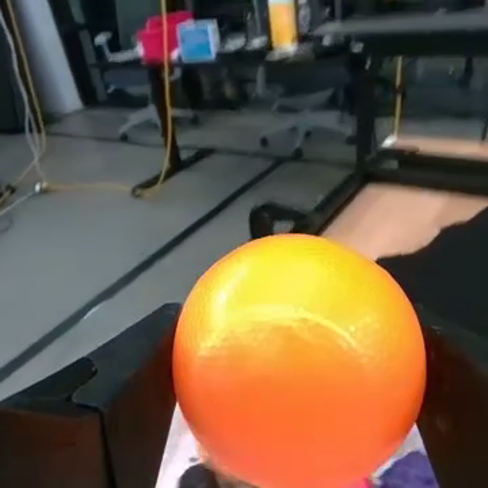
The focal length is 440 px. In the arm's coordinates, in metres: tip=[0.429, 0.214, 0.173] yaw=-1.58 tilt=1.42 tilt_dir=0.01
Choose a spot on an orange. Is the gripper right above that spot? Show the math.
Orange: at (301, 368)
Spot straight below the gripper: (294, 324)
Error right in the image ≈ -0.001 m
Error up in the image ≈ -0.032 m
Image right, in the arm's axes = (cos(yaw), sin(yaw)) = (cos(-1.58), sin(-1.58)) = (-0.009, -1.000)
Image up, in the arm's axes = (-sin(yaw), cos(yaw)) = (1.000, -0.009)
Move = error right × image right + error up × image up = -0.001 × (-0.009, -1.000) + (-0.032) × (1.000, -0.009) = (-0.032, 0.001) m
Goal = tip + move = (0.429, 0.214) + (-0.032, 0.001) = (0.397, 0.215) m
Distance to move = √((-0.032)² + 0.001²) = 0.032 m
Lined up (within 0.02 m)? 0.032 ≥ 0.02, so no
